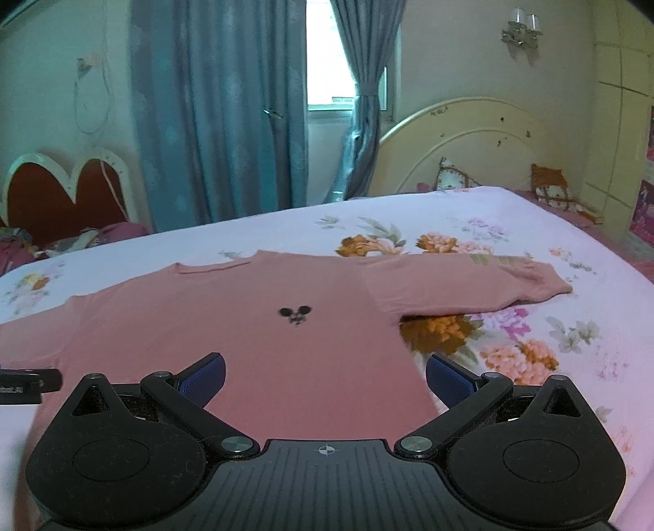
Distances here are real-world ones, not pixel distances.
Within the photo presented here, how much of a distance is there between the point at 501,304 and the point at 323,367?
288 mm

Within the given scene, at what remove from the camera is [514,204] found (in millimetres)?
762

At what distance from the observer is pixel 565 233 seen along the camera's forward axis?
2.015ft

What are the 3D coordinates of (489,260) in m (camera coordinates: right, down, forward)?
(0.309, -0.039, 0.515)

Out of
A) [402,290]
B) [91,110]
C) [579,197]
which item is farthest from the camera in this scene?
[579,197]

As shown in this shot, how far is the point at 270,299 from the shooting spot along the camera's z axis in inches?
17.29

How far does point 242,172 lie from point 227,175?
0.081 m

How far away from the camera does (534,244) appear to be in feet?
1.877

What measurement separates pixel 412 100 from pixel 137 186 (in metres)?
1.544

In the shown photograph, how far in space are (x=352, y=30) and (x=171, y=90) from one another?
88.4 centimetres

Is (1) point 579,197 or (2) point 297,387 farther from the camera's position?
(1) point 579,197

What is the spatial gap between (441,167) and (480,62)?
0.767 m

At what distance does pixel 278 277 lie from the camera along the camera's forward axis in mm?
487

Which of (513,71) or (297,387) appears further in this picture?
(513,71)

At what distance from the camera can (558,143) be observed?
1.604 metres

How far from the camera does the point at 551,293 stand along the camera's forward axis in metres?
0.416

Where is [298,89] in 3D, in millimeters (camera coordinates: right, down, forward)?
(-124, -860, 1162)

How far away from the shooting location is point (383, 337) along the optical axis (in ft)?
1.215

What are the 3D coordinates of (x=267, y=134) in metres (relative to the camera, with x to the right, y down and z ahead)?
(-0.269, -0.677, 1.270)

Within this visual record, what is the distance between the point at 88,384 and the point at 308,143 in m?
1.549

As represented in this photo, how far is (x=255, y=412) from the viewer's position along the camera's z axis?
27.8 centimetres

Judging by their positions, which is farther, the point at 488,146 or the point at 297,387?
the point at 488,146

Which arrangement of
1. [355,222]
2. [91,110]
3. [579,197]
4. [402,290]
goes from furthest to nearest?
[579,197], [91,110], [355,222], [402,290]
